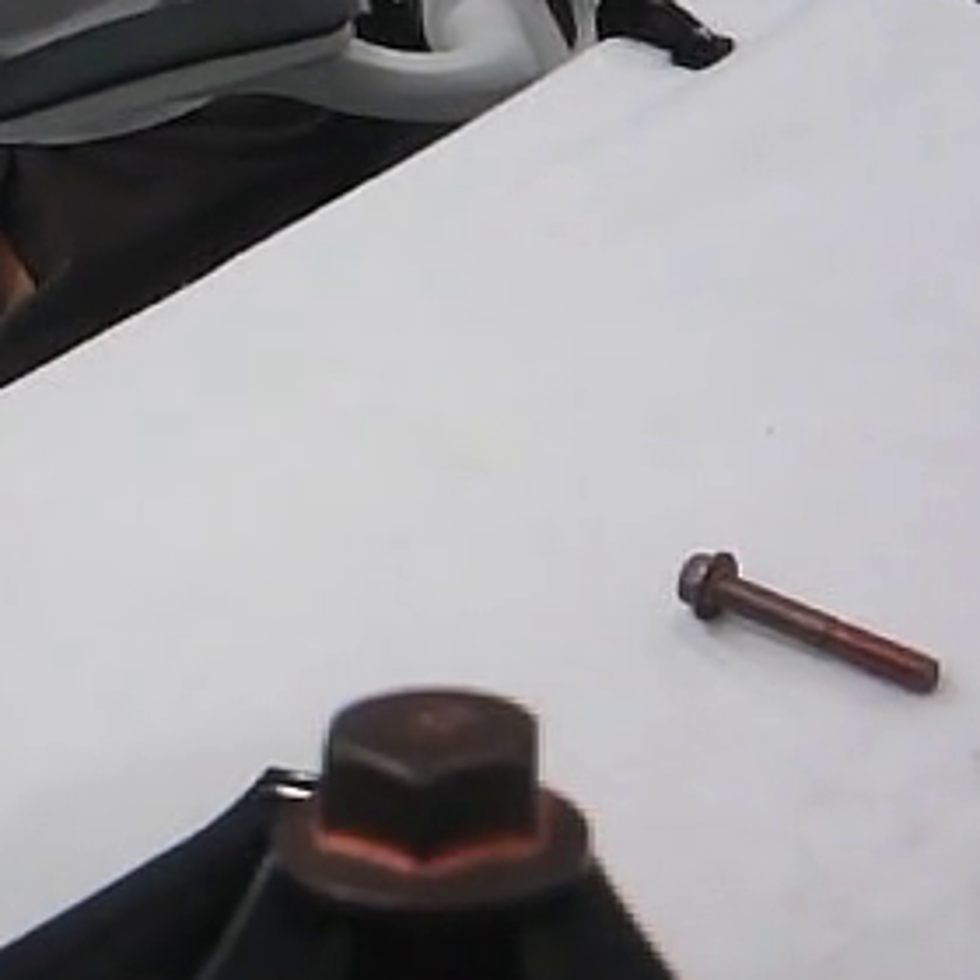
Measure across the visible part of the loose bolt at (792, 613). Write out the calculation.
Physical size ≈ 7.2 cm
Edge pixels: (679, 574), (934, 662)
Apparent size = √((934 − 679)² + (662 − 574)²) = 270 px
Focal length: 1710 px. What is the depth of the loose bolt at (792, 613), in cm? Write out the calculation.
Depth = focal length × physical size / apparent size = 1710 × 7.2 / 270 = 45.6 cm
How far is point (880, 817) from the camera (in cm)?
41.3
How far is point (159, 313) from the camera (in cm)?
69.4
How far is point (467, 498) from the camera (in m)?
0.551
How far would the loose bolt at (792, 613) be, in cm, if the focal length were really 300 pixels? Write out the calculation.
Depth = focal length × physical size / apparent size = 300 × 7.2 / 270 = 8.0 cm
